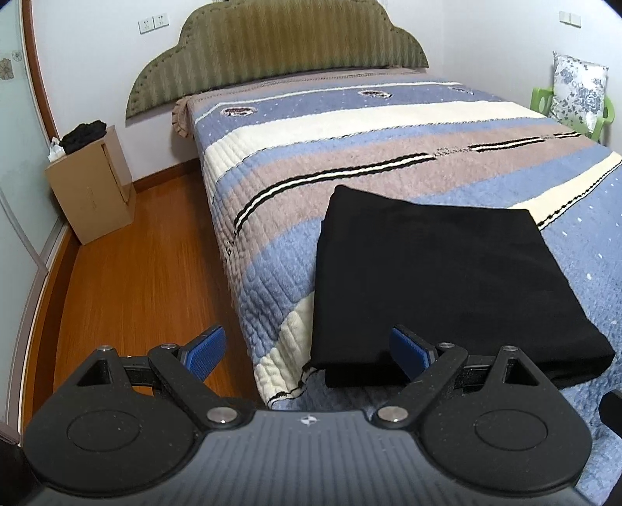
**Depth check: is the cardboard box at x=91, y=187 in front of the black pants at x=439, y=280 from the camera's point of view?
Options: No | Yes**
No

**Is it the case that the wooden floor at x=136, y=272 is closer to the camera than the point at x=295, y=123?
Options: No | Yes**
No

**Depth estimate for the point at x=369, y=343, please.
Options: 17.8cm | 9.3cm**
17.8cm

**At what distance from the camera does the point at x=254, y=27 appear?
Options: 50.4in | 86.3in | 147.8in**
50.4in

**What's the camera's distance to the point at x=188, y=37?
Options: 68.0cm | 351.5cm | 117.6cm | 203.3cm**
117.6cm

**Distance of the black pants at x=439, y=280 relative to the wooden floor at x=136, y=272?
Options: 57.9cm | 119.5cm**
119.5cm

